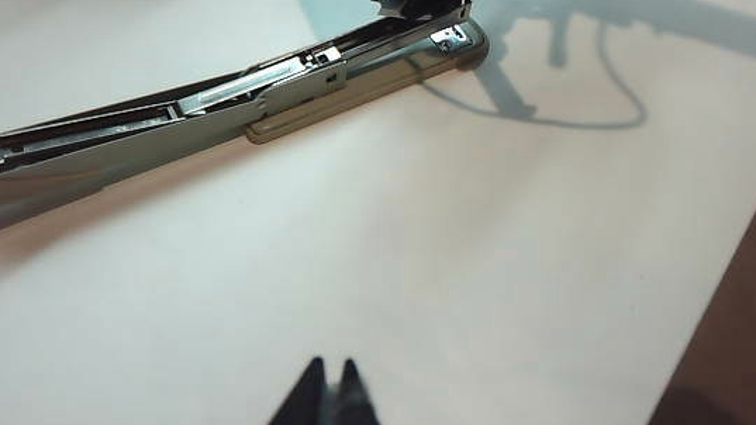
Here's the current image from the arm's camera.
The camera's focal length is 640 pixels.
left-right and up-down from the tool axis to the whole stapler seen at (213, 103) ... Left by 8.1 centimetres, then down by 6.1 centimetres.
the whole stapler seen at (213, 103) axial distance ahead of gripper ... 21.2 centimetres.
